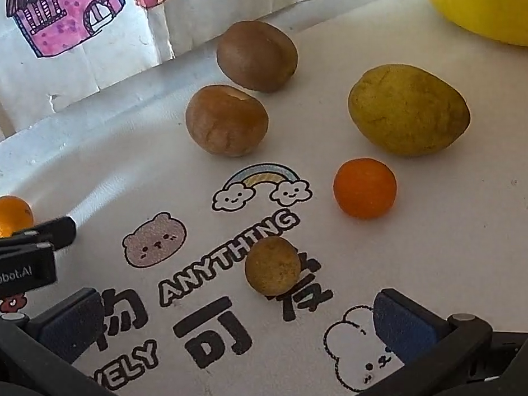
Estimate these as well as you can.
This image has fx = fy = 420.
**Someone meant to say 'the left one' of the small brown-yellow fruit at <271, 265> and the green-yellow fruit at <408, 110>, as the camera sees them, but said 'the right one' by mistake. Which did they intend, the small brown-yellow fruit at <271, 265> or the green-yellow fruit at <408, 110>?
1. the small brown-yellow fruit
2. the green-yellow fruit**
1

**Which side of the small brown-yellow fruit at <271, 265>, right or left, should a spoon go if it must sit between the small brown-yellow fruit at <271, 265> and the green-yellow fruit at <408, 110> in the picture?
1. right
2. left**
1

**If your eyes travel down the frame, which of the small brown-yellow fruit at <271, 265> or the green-yellow fruit at <408, 110> is the final one they meet?
1. the green-yellow fruit
2. the small brown-yellow fruit**
2

